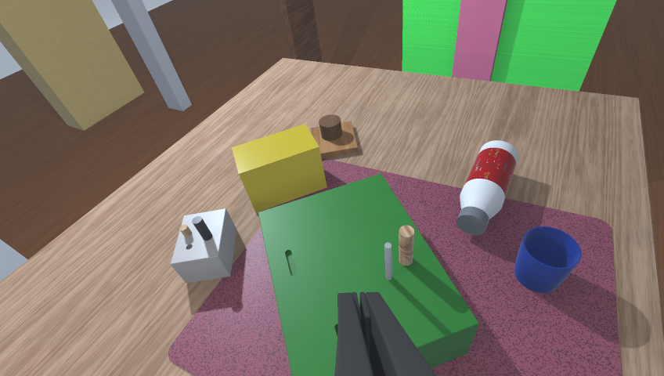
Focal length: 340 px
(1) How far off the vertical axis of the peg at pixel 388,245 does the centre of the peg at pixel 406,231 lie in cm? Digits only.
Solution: 2.3
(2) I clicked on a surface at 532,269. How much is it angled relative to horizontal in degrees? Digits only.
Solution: 87
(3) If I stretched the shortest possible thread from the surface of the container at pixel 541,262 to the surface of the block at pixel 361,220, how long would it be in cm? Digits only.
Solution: 7.9
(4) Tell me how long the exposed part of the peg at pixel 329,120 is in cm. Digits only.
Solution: 2.5
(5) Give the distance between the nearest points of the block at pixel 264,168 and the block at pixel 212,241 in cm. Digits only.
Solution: 3.2
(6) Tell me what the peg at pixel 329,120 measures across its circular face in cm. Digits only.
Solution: 3.3
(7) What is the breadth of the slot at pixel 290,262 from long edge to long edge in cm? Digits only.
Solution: 0.6
